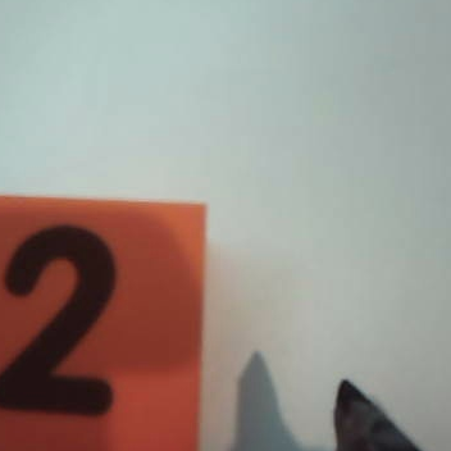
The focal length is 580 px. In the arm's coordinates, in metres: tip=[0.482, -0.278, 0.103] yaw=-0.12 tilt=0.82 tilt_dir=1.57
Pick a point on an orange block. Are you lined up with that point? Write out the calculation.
Orange block: at (55, 352)
Where the gripper would land if it went straight down: (107, 399)
Error right in the image ≈ -0.010 m
Error up in the image ≈ 0.007 m
Image right, in the arm's axes = (cos(yaw), sin(yaw)) = (cos(-0.12), sin(-0.12)) = (0.993, -0.120)
Image up, in the arm's axes = (-sin(yaw), cos(yaw)) = (0.120, 0.993)
Move = error right · image right + error up · image up = -0.010 · (0.993, -0.120) + 0.007 · (0.120, 0.993) = (-0.009, 0.008) m
New position = tip + move = (0.482, -0.278) + (-0.009, 0.008) = (0.473, -0.270) m
Length of the move = √((-0.009)² + 0.008²) = 0.012 m
Lined up (within 0.02 m)? 0.012 < 0.02, so yes
